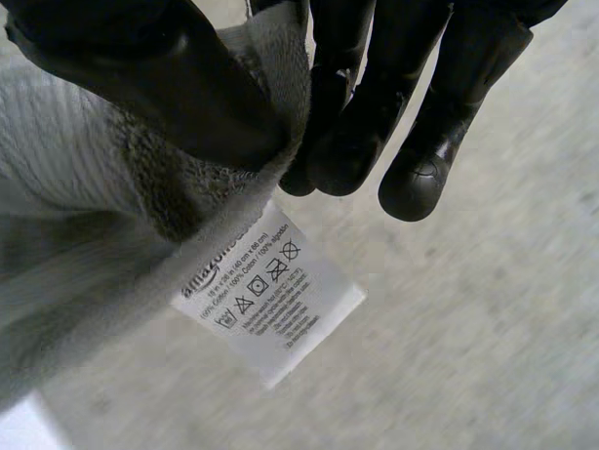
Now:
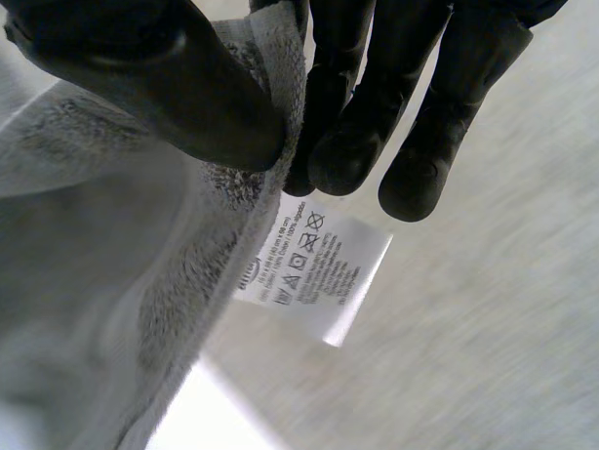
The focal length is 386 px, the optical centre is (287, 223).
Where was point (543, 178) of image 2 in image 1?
[463, 291]
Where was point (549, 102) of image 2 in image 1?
[470, 220]
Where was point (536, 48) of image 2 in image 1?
[459, 169]
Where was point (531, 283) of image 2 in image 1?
[450, 397]
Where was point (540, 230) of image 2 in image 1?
[460, 343]
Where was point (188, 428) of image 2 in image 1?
out of view
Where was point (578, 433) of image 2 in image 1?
out of view
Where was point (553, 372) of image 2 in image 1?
out of view
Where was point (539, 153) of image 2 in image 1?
[460, 267]
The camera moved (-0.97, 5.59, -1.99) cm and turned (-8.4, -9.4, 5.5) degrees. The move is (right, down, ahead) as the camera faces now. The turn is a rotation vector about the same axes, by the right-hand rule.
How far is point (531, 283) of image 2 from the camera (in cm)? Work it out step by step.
In image 1: (450, 397)
Lens distortion: small
With the camera's turn undone = (450, 397) rotated by (8.4, 9.4, -5.5) degrees = (534, 325)
Shift in y = 325 - 283 = 42 px
Pixels from centre = 325 - 223 = 102 px
Depth = (focal length · move down - pixels from centre · move ahead) / shift = (386 · 5.59 - 102 · (-1.99)) / 42 = (2157.74 - (-202.98)) / 42 = 2360.72 / 42 = 56.2 cm
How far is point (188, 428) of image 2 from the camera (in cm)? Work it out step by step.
In image 1: out of view, so can't triangulate
Depth by eye ≈ 51.1 cm
